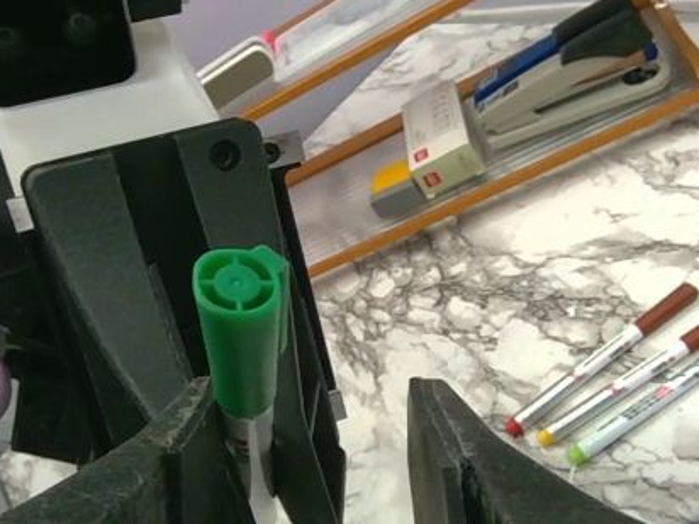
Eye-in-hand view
1. Is the stapler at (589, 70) neither left of the centre nor in the exact middle of the photo?
Yes
2. In a mirrored, selfie-style preview of this shot, which way from the green cap at (240, 277) is the stapler: right or left?
Left
3. Would swinging the camera left bring the green cap at (240, 277) closer to the middle of the image?
Yes
4. Taking image rows numbered from the top, is the row of the green cap at (240, 277) minus the row of the stapler negative or positive?
Positive
5. A horizontal line sweeps down the photo from the top edge. Which of the stapler or the green cap at (240, 277) does it touch first?
The stapler
